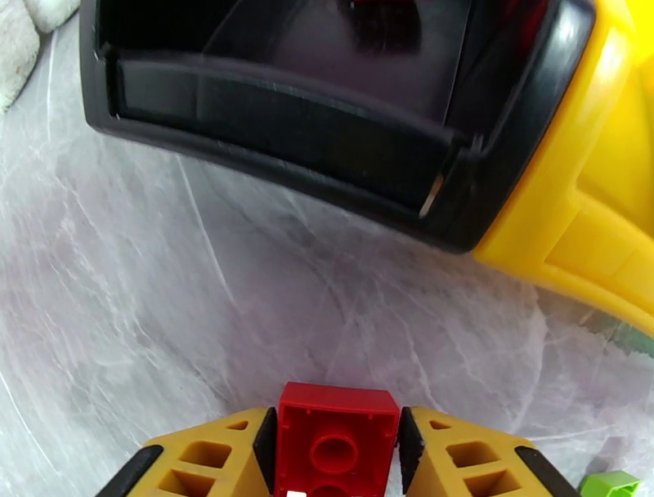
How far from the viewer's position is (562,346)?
106 millimetres

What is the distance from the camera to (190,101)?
7.3cm

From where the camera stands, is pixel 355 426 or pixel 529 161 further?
pixel 355 426

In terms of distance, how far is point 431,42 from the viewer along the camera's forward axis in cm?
11.4

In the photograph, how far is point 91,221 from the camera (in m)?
0.107

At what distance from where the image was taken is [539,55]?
0.045 m

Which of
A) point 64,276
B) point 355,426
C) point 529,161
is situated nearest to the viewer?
point 529,161

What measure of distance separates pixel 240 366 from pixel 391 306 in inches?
2.05

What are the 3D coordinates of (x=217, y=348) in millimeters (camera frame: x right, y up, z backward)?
(-39, -32, -104)

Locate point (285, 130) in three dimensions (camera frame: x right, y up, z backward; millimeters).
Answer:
(-11, 26, -73)

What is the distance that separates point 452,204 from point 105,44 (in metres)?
0.099

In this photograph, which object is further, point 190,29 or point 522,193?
point 190,29

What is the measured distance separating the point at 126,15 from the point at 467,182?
0.101 metres

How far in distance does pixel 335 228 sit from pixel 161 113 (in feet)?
0.207

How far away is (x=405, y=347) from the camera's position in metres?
0.106

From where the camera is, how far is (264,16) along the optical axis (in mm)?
114

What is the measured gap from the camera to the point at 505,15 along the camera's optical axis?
0.215 ft

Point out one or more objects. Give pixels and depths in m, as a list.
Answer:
- small red studded plastic brick [337,421]: 0.083 m
- black open-topped plastic bin [278,143]: 0.075 m
- grey marbled table [163,311]: 0.105 m
